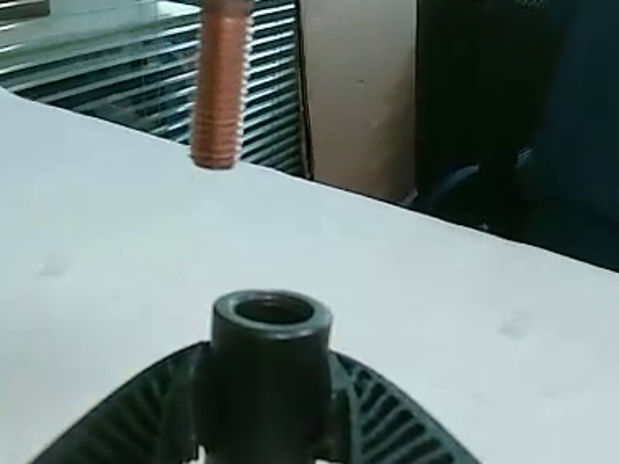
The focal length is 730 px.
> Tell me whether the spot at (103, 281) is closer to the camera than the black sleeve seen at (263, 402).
No.
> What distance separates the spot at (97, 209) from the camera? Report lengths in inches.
21.8 inches.
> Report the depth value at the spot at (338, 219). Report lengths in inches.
21.8 inches.
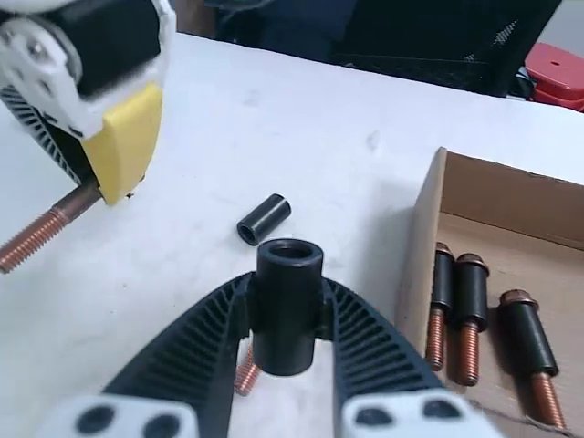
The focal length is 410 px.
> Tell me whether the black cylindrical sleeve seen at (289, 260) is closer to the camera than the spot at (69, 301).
Yes.
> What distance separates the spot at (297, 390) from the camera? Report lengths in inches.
7.8 inches.
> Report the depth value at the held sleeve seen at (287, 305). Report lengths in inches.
4.7 inches.
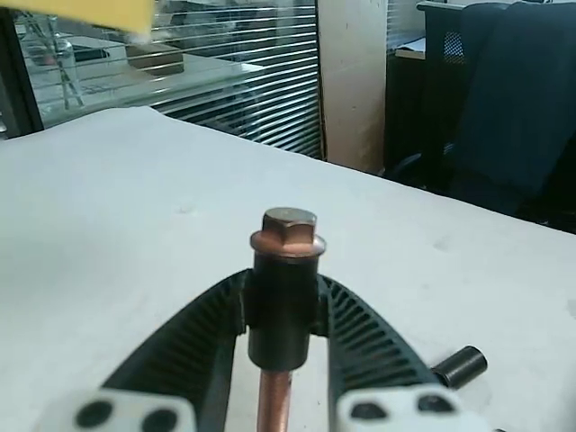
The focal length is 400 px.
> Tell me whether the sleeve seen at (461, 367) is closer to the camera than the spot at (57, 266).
Yes.
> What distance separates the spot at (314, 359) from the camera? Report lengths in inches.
11.5 inches.
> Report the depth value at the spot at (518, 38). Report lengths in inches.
20.9 inches.
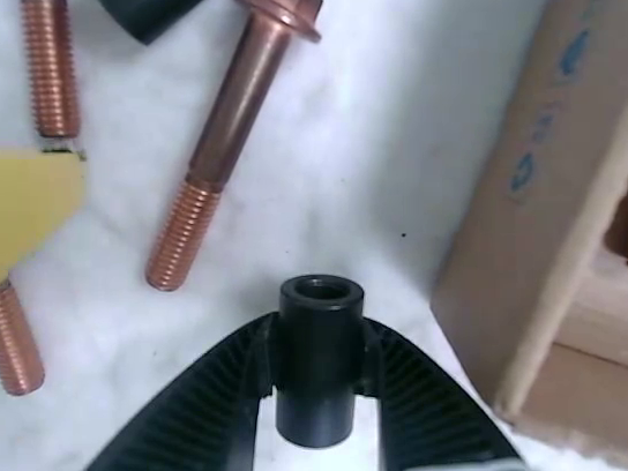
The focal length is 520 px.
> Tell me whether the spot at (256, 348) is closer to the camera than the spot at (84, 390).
Yes.
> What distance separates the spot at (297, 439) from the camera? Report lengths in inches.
4.8 inches.
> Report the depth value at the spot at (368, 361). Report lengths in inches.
4.5 inches.
